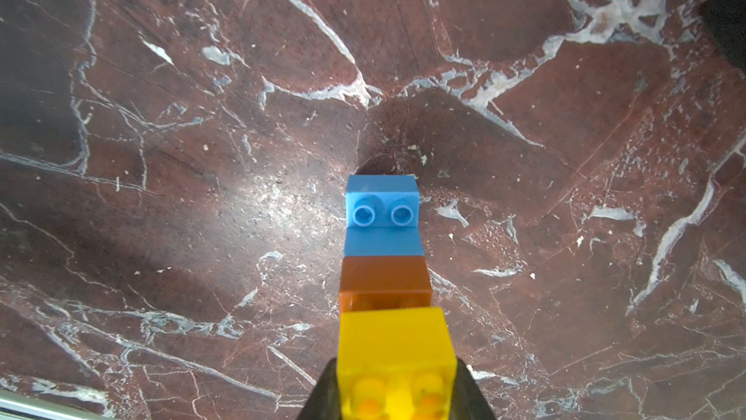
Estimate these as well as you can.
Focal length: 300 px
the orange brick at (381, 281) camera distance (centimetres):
10.4
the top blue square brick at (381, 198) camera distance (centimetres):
12.7
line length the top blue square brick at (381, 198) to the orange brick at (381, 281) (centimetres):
3.6
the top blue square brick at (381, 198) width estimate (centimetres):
3.1
